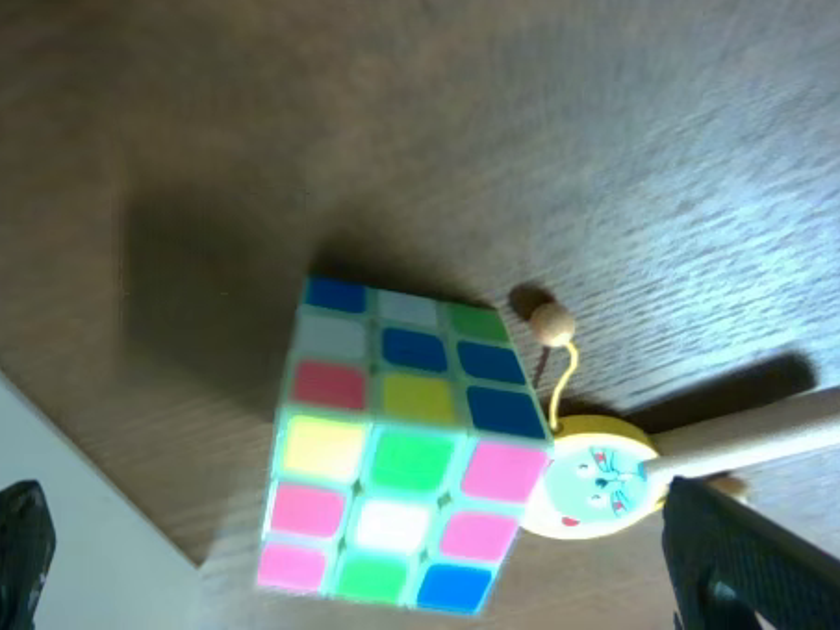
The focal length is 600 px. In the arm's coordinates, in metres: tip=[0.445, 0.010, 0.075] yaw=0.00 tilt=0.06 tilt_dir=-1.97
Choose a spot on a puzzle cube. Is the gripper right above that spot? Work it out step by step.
Puzzle cube: at (410, 445)
Where the gripper would land: (344, 393)
Error right in the picture: about 0.013 m
Error up in the picture: about -0.008 m
Picture right, in the arm's axes = (cos(yaw), sin(yaw)) = (cos(0.00), sin(0.00)) = (1.000, 0.000)
Picture up, in the arm's axes = (-sin(yaw), cos(yaw)) = (0.000, 1.000)
Move = error right * picture right + error up * picture up = 0.013 * (1.000, 0.000) + (-0.008) * (0.000, 1.000) = (0.013, -0.008) m
Goal = tip + move = (0.445, 0.010) + (0.013, -0.008) = (0.458, 0.002) m
Length of the move = sqrt(0.013^2 + (-0.008)^2) = 0.015 m
Lined up (within 0.02 m)? 0.015 < 0.02, so yes
